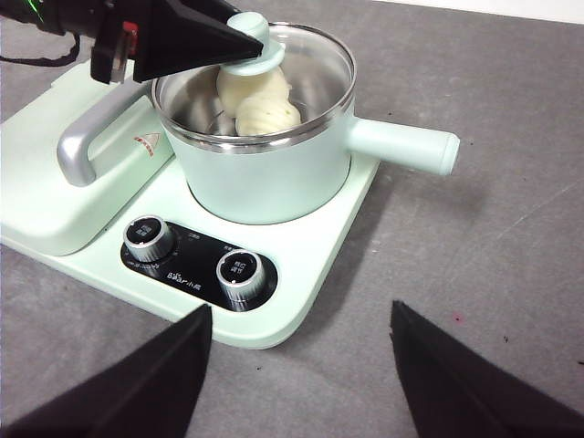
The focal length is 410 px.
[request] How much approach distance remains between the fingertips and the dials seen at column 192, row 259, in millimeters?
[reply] Approx. 184 mm
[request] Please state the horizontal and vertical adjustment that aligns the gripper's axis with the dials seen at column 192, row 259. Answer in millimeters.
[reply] 84 mm to the left and 75 mm down
